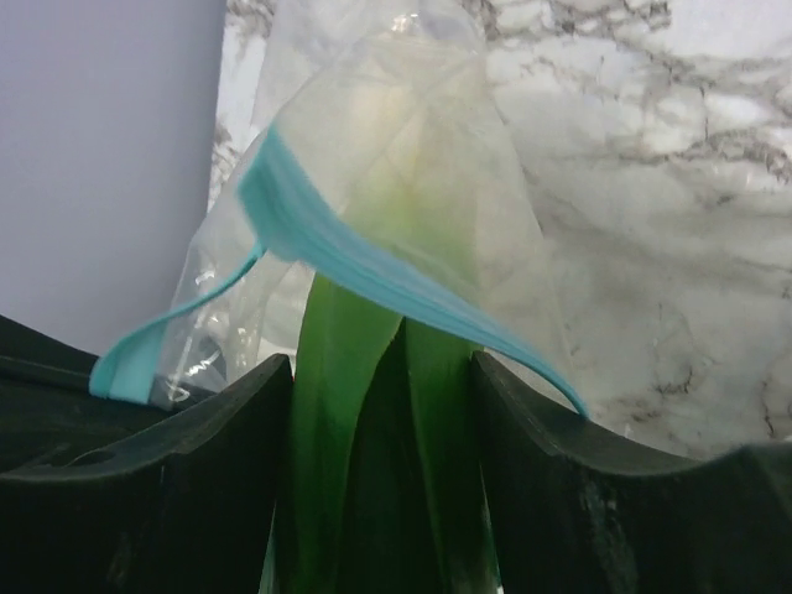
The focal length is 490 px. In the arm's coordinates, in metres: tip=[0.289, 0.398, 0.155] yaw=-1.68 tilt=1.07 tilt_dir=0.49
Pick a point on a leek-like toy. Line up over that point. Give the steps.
Leek-like toy: pixel (373, 410)
Where the gripper would land: (584, 325)
Error right in the picture ≈ 0.027 m, ignoring height (the point only appears left of the landing spot because of the viewpoint)
Error up in the picture ≈ -0.003 m
Picture right, in the arm's axes = (cos(yaw), sin(yaw)) = (cos(-1.68), sin(-1.68)) = (-0.109, -0.994)
Picture up, in the arm's axes = (-sin(yaw), cos(yaw)) = (0.994, -0.109)
Move = error right · picture right + error up · picture up = 0.027 · (-0.109, -0.994) + (-0.003) · (0.994, -0.109) = (-0.006, -0.027) m
New position = tip + move = (0.289, 0.398) + (-0.006, -0.027) = (0.283, 0.371) m
Length of the move = √((-0.006)² + (-0.027)²) = 0.028 m
Already lined up (within 0.02 m)? 0.028 ≥ 0.02, so no
